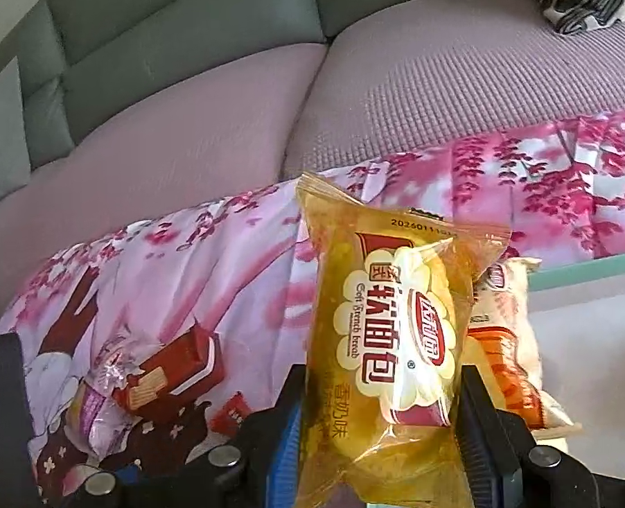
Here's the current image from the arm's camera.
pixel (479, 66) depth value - 41 cm
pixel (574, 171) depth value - 26 cm
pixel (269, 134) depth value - 56 cm
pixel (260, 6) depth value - 82 cm
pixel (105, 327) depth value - 34 cm
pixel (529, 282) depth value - 19 cm
